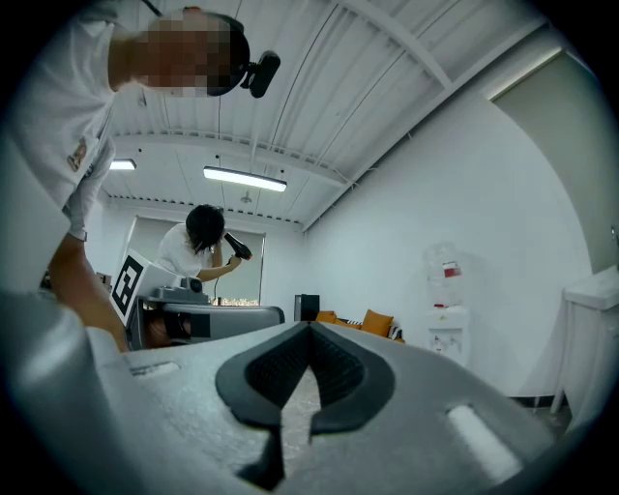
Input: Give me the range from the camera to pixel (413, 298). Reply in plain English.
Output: Pixel (413, 298) appears at a camera distance of 1.23 meters.
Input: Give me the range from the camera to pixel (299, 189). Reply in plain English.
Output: Pixel (299, 189) appears at a camera distance of 2.65 meters.
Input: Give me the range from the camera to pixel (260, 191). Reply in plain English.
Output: Pixel (260, 191) appears at a camera distance of 2.68 meters.
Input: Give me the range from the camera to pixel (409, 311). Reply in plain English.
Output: Pixel (409, 311) appears at a camera distance of 1.23 meters.
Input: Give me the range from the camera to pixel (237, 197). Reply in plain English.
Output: Pixel (237, 197) appears at a camera distance of 2.78 meters.
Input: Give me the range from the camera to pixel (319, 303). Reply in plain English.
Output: Pixel (319, 303) appears at a camera distance of 2.85 meters.
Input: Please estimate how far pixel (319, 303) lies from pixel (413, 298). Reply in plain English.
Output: Pixel (413, 298) lies at a distance from pixel (319, 303) of about 1.94 meters.
